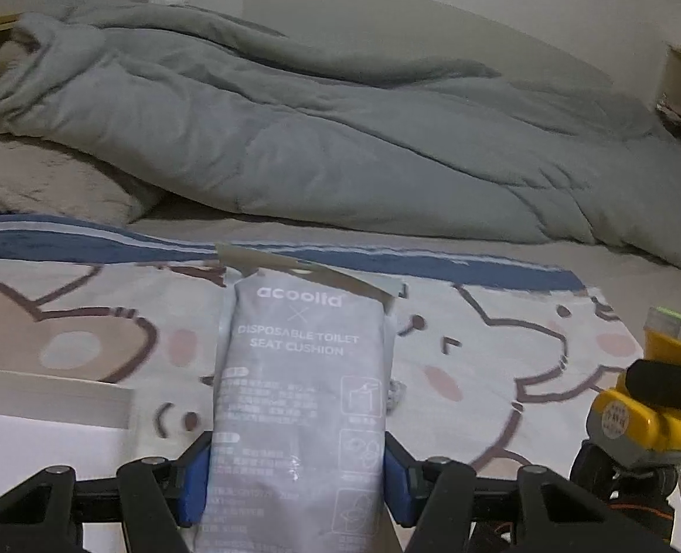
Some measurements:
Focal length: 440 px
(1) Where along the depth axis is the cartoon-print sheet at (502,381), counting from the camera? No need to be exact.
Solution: Around 44 cm
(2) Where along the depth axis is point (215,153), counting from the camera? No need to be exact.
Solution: Around 58 cm
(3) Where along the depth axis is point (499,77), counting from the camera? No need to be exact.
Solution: Around 101 cm
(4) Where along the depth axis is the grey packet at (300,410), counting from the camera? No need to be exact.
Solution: Around 14 cm
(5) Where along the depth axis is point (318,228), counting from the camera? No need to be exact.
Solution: Around 66 cm
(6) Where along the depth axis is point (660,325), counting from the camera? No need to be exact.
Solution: Around 17 cm
